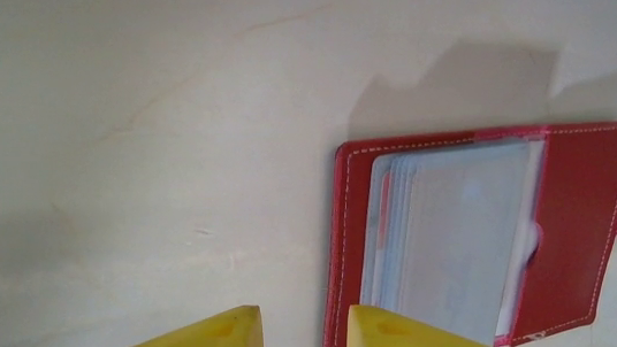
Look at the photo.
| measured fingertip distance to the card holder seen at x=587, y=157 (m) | 0.16 |
